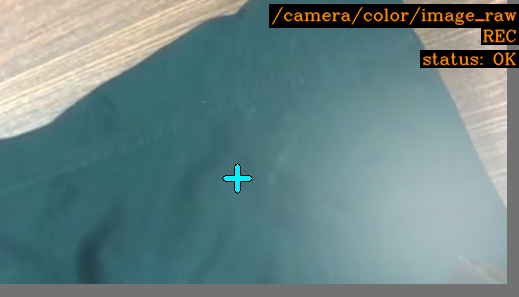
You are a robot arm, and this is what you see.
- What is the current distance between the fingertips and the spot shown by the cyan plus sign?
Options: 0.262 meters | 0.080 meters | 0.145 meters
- 0.145 meters
